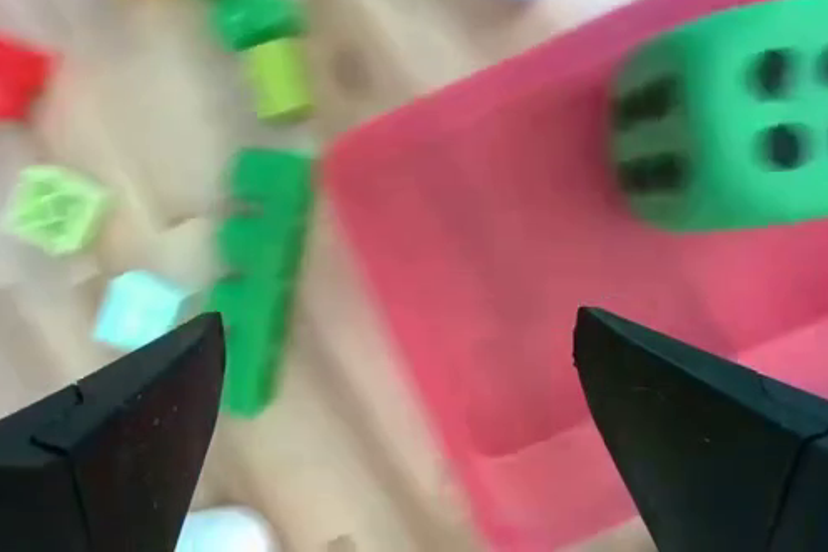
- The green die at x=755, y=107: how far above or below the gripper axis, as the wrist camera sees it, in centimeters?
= 3.6 up
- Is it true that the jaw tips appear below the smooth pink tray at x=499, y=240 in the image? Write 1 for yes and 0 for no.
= 1
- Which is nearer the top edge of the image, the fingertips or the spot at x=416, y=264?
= the spot at x=416, y=264
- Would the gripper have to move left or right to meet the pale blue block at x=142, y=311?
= left
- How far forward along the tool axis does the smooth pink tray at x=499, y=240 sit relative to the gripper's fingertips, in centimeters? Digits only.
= 16.1
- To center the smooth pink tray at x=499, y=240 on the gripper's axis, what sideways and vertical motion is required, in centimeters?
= 5.8 right / 3.7 down
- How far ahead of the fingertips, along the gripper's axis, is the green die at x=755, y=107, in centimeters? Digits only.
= 9.4
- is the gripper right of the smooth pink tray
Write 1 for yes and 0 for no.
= 0
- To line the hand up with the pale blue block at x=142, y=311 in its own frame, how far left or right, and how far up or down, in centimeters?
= 11.7 left / 6.6 down
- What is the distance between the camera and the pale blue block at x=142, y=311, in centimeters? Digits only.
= 26.3
